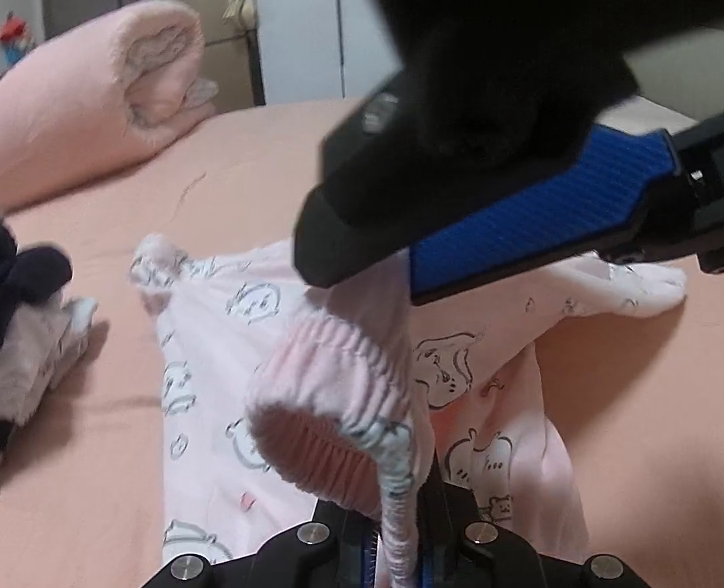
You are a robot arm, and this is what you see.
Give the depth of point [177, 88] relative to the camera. 91.7 centimeters.
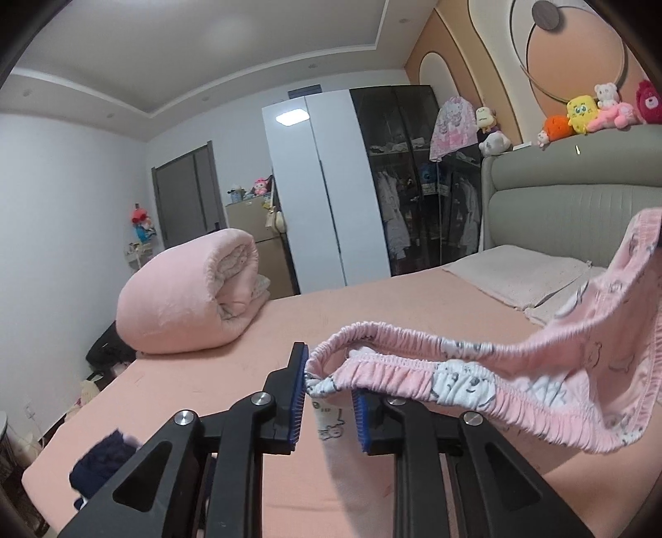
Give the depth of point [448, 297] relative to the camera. 90.4 centimeters.
